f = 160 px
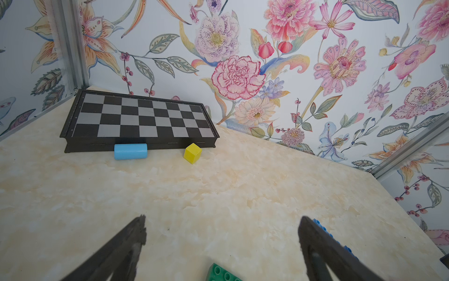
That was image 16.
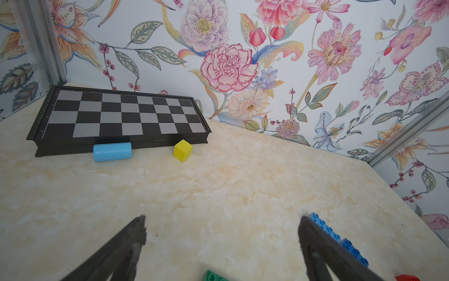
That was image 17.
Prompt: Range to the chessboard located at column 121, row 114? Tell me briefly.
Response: Close to 13.2 inches.

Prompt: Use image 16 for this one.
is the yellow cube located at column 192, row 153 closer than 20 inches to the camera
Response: Yes

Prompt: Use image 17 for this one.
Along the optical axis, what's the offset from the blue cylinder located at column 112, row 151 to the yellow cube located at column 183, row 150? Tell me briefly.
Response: My estimate is 2.1 inches.

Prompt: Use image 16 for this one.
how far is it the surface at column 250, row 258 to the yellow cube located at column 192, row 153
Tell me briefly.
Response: It comes to 8.6 inches.

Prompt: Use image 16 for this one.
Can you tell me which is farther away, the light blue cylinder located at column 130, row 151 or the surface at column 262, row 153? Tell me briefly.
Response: The more distant is the surface at column 262, row 153.

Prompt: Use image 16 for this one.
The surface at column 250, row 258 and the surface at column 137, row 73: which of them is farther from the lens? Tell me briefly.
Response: I'd go with the surface at column 137, row 73.

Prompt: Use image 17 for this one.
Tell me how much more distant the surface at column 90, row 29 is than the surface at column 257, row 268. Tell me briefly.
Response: 5.1 inches farther.

